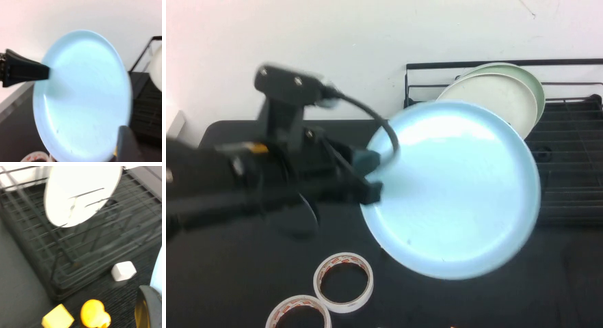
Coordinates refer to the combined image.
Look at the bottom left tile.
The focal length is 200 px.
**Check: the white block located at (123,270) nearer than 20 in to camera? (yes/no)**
yes

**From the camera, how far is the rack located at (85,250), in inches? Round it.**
approx. 19 in

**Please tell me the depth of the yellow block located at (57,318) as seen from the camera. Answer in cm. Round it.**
approx. 34 cm

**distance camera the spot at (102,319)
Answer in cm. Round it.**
approx. 36 cm

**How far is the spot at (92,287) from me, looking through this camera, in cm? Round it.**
approx. 43 cm

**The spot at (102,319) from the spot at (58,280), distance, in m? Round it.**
approx. 0.11 m

